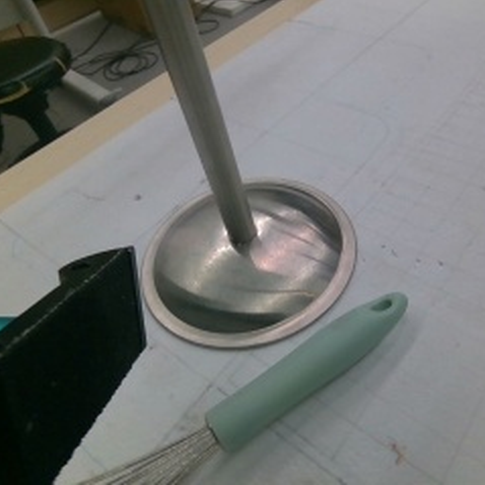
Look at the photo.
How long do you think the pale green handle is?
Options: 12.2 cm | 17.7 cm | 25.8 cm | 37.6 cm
12.2 cm
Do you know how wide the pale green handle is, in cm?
2.1 cm
